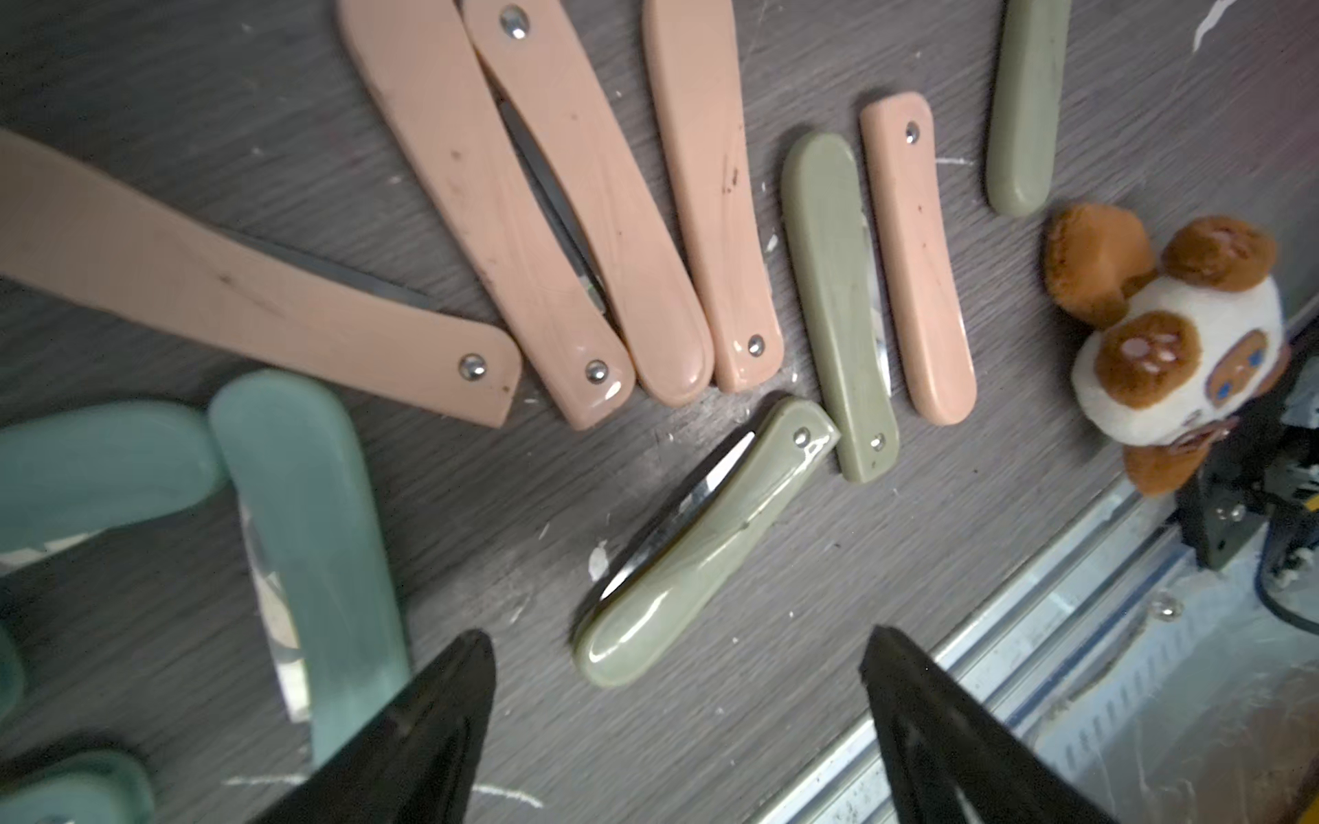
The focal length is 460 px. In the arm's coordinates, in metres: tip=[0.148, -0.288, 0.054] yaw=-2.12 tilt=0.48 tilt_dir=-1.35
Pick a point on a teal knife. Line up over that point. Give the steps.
Teal knife: pixel (306, 513)
Spot straight below the gripper: (621, 566)
Offset right in the image: about -0.071 m
Offset up in the image: about 0.027 m
Image right, in the arm's axes = (cos(yaw), sin(yaw)) = (cos(-2.12), sin(-2.12)) = (-0.522, -0.853)
Image up, in the arm's axes = (-sin(yaw), cos(yaw)) = (0.853, -0.522)
Move = offset right * image right + offset up * image up = -0.071 * (-0.522, -0.853) + 0.027 * (0.853, -0.522) = (0.060, 0.046) m
Goal = tip + move = (0.148, -0.288) + (0.060, 0.046) = (0.208, -0.242) m
Length of the move = sqrt(0.060^2 + 0.046^2) = 0.076 m
Already lined up (within 0.02 m)? 0.076 >= 0.02, so no
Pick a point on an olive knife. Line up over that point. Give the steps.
Olive knife: pixel (706, 543)
Spot straight below the gripper: (621, 566)
Offset right in the image: about 0.024 m
Offset up in the image: about 0.005 m
Image right, in the arm's axes = (cos(yaw), sin(yaw)) = (cos(-2.12), sin(-2.12)) = (-0.522, -0.853)
Image up, in the arm's axes = (-sin(yaw), cos(yaw)) = (0.853, -0.522)
Move = offset right * image right + offset up * image up = 0.024 * (-0.522, -0.853) + 0.005 * (0.853, -0.522) = (-0.008, -0.023) m
Goal = tip + move = (0.148, -0.288) + (-0.008, -0.023) = (0.140, -0.311) m
Length of the move = sqrt((-0.008)^2 + (-0.023)^2) = 0.024 m
Already lined up (within 0.02 m)? 0.024 >= 0.02, so no
